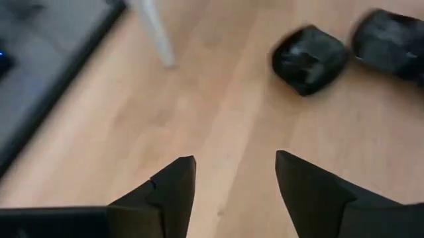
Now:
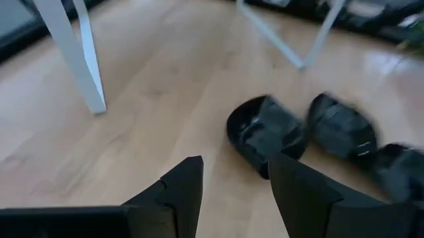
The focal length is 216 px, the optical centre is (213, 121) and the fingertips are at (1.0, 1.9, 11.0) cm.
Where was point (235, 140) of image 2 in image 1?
[279, 71]
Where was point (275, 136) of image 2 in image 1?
[317, 62]
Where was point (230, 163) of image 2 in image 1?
[275, 91]
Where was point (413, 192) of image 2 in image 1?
out of view
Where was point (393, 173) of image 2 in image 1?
out of view
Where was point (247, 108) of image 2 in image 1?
[288, 42]
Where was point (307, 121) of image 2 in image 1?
[351, 43]
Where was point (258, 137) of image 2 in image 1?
[300, 66]
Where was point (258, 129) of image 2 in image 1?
[299, 58]
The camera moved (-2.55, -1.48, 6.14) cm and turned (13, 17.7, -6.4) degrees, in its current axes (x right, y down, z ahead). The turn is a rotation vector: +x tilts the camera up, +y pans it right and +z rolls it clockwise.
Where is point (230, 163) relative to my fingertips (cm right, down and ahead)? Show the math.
Match in image 1: (275, 91)
Lens distortion: small
With the camera's turn undone = (275, 91) rotated by (-13, -17.7, 6.4) degrees = (207, 144)
Shift in x = 207 - 230 = -23 px
Pixels from centre = 207 - 213 = -6 px
Depth = (focal length × move right - pixels from centre × move ahead) / shift = (216 × (-2.55) - (-6) × 6.14) / (-23) = (-550.8 - (-36.84)) / (-23) = -513.96 / (-23) = 22.3 cm
Right of the camera = (x - centre x) × depth / focal length = (230 - 213) × 22.3 / 216 = 1.8 cm
Down from the camera = (y - centre y) × depth / focal length = (163 - 121) × 22.3 / 216 = 4.3 cm
From the fingertips = (right, down, depth) - fingertips = (1.8, 4.3, 22.3) - (1.0, 1.9, 11.0) = (0.8, 2.4, 11.3) cm
Would the fingertips close on that exact spot? no
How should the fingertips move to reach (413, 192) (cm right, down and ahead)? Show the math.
Match in image 1: out of view, so can't triangulate
Depth ≈ 20.3 cm
Right of the camera ≈ 19.0 cm
Down from the camera ≈ 6.8 cm
From the fingertips = (right, down, depth) - fingertips = (19.0, 6.8, 20.3) - (1.0, 1.9, 11.0) = (18.0, 4.9, 9.3) cm
Would the fingertips close on that exact spot? no
